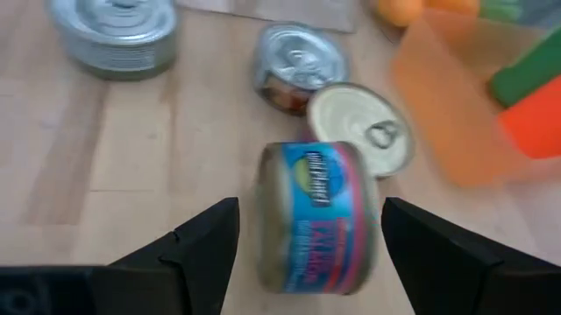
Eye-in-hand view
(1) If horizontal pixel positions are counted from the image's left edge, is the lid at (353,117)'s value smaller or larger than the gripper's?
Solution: larger
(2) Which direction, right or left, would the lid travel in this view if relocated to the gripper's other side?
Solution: left
